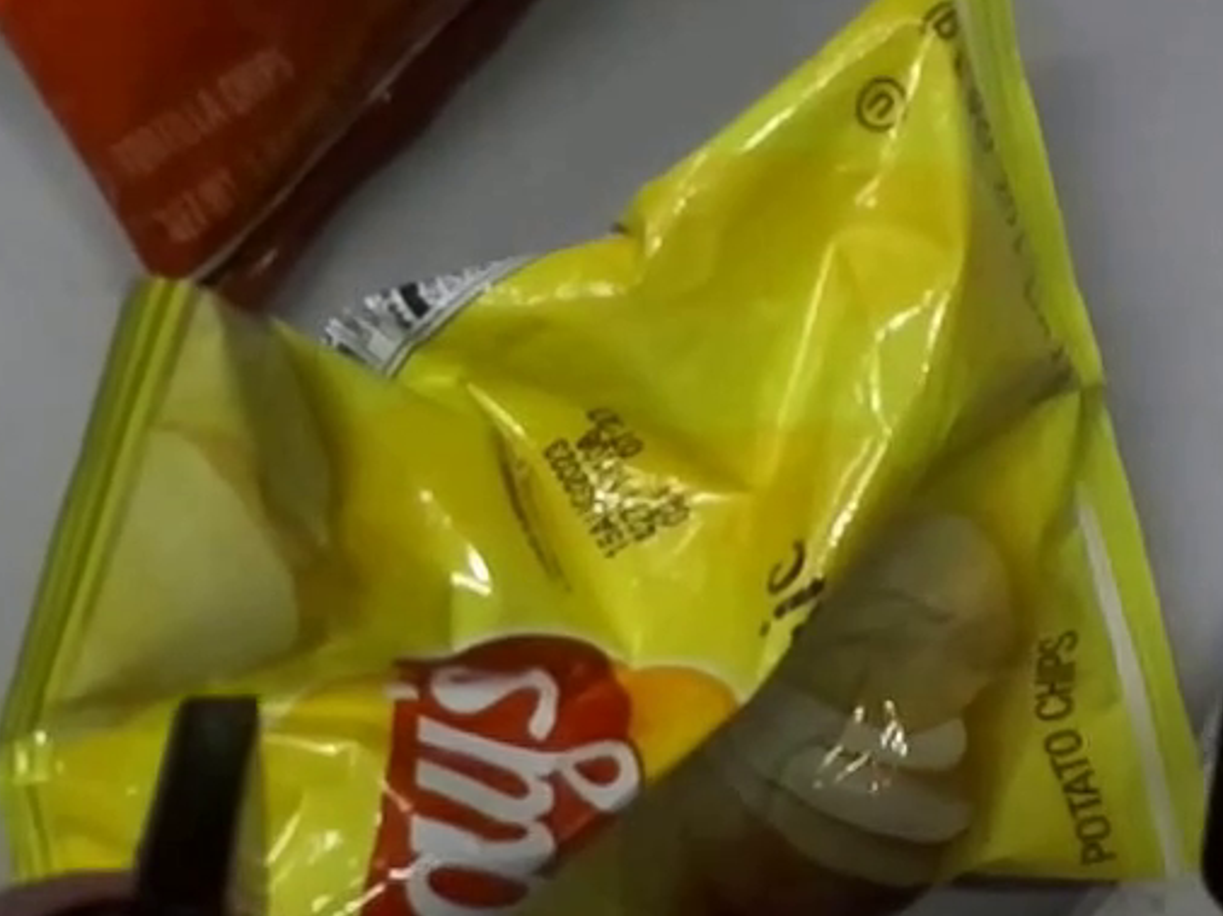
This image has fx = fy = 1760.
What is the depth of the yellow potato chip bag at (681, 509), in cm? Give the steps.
True span ≈ 14.6 cm
Endpoints: (7, 706), (1100, 388)
Span in the image = √((1100 - 7)² + (706 - 388)²) = 1138 px
Distance = focal length × true span / span in the image = 1760 × 14.6 / 1138 = 22.6 cm
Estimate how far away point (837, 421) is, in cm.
20.7
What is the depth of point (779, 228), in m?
0.212
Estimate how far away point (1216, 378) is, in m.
0.262
